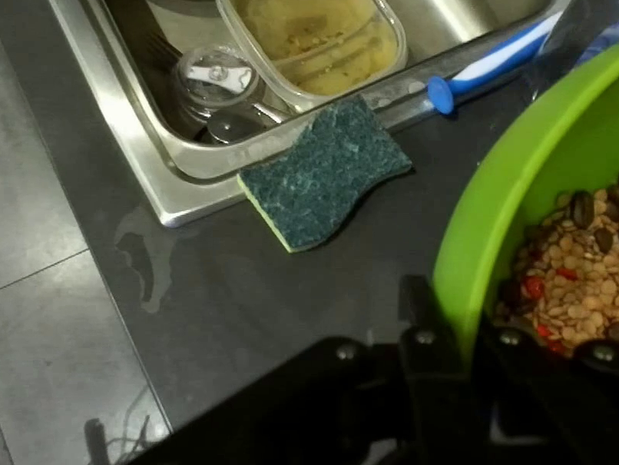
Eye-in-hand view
Teleop here, how wide is the sponge so I can set the jaws? (in mm) Roughly is fine. Digits only.
61
real length of the sponge? (in mm) Roughly is fine. Digits only.
106
How far away from the viewer does the sponge sit? (in mm) Roughly is fine. Digits only.
383
